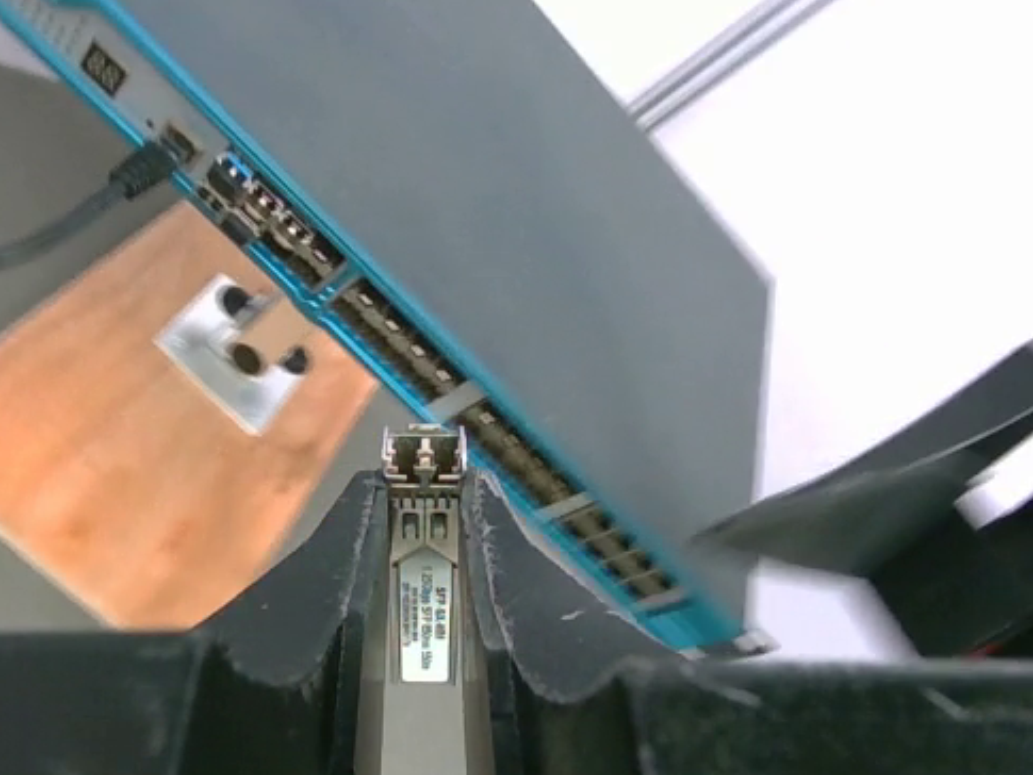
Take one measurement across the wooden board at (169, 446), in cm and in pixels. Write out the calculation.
True size ~ 22.5 cm
Edge pixels: (30, 314), (275, 547)
Apparent size = sqrt((275 - 30)**2 + (547 - 314)**2) = 338 px
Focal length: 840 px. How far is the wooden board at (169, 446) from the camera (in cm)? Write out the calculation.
Depth = focal length * true size / apparent size = 840 * 22.5 / 338 = 55.9 cm
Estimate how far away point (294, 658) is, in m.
0.070
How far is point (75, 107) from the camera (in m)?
0.649
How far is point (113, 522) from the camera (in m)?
0.508
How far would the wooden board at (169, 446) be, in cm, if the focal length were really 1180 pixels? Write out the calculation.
Depth = focal length * true size / apparent size = 1180 * 22.5 / 338 = 78.6 cm
